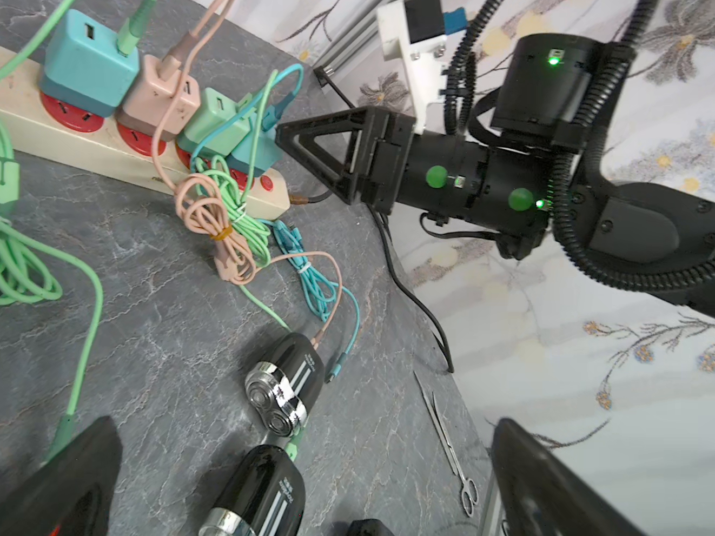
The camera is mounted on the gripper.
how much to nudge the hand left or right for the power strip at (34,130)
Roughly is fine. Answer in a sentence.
Taken left-right from the claw, the power strip at (34,130) is located 6 inches left.
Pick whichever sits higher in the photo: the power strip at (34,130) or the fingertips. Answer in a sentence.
The power strip at (34,130) is higher in the photo.
